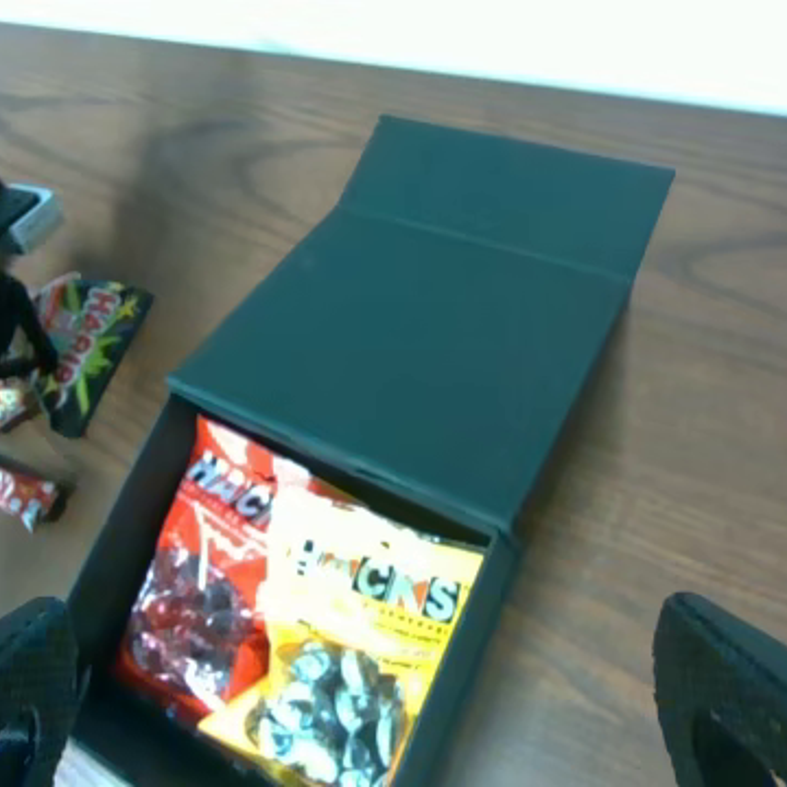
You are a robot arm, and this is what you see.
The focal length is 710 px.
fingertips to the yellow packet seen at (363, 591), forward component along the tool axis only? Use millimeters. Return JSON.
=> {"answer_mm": 211}
